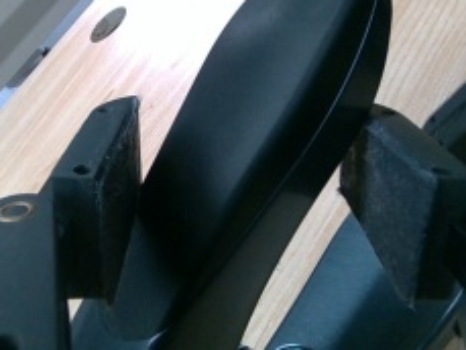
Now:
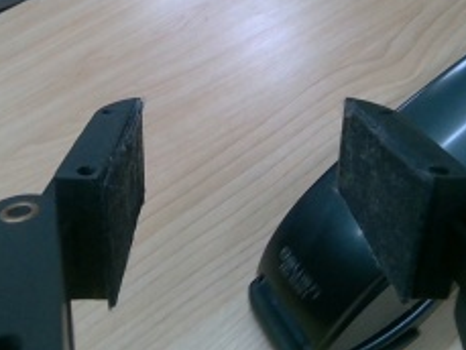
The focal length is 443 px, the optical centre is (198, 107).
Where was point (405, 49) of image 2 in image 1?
hidden
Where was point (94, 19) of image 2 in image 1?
out of view
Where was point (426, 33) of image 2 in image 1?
hidden
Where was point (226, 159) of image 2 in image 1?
out of view
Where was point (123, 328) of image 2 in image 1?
out of view
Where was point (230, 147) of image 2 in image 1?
out of view
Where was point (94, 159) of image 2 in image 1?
on the gripper
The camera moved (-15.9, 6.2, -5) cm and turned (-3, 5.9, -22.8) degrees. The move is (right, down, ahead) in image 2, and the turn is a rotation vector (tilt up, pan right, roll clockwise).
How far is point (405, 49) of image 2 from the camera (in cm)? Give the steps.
In image 1: hidden, so can't triangulate
Depth: about 29.2 cm
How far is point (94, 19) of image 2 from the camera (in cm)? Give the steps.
In image 1: out of view, so can't triangulate
Depth: about 42.4 cm
